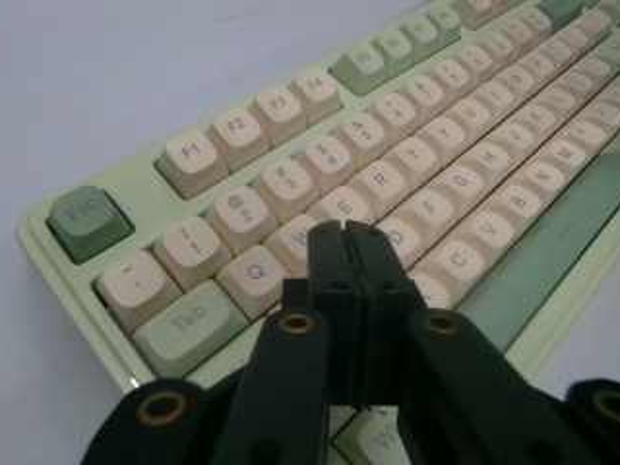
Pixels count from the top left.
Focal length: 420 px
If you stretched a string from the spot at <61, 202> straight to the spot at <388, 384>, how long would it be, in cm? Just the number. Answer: 10.4
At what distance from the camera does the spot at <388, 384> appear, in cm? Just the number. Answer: 7.5
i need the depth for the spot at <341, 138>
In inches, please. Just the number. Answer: 6.1
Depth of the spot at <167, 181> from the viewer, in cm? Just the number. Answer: 14.4
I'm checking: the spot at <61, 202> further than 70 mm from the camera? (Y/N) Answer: Y
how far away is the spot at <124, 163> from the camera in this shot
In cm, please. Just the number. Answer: 14.2
